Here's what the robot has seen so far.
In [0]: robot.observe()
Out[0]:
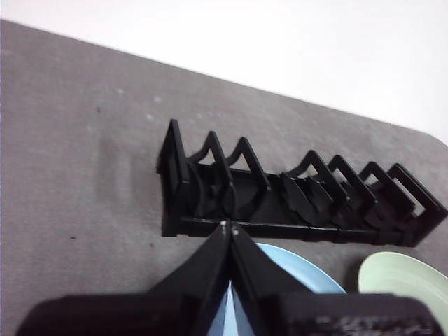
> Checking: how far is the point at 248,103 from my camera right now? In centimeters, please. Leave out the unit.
71
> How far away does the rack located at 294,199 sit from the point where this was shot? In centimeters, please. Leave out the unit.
45
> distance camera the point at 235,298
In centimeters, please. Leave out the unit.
11
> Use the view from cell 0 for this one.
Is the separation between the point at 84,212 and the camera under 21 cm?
no
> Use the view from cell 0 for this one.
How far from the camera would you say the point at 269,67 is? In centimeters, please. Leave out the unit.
80
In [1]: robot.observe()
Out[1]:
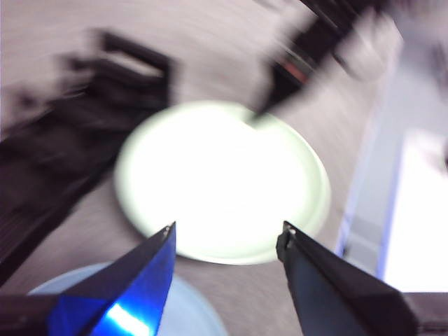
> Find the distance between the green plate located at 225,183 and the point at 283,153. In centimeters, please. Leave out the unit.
9
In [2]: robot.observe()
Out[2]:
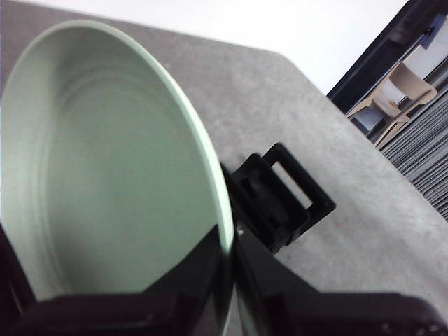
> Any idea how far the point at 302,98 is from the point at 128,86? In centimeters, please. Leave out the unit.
76
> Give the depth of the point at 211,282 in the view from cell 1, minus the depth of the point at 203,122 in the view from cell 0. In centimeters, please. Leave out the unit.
-27
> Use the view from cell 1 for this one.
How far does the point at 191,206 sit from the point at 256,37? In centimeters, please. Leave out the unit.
39
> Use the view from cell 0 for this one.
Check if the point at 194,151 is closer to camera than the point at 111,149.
no
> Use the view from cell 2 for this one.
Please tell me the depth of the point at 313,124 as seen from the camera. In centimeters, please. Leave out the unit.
77
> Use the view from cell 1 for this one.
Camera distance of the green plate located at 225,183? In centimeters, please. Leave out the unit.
37
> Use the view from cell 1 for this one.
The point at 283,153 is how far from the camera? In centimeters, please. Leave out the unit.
41
